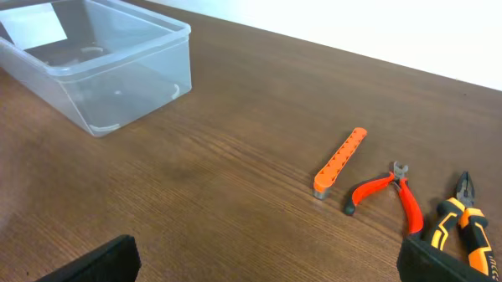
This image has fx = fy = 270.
Suppose a toy car drives from the orange bar seen at (327, 176) straight to the photo's left side. Does it have to cross the middle of the photo? yes
Where should a text box go to avoid covering the orange bar seen at (327, 176), right or left? left
If the photo were flipped horizontally, which side would the black-orange pliers seen at (373, 185) be on, left or right? left
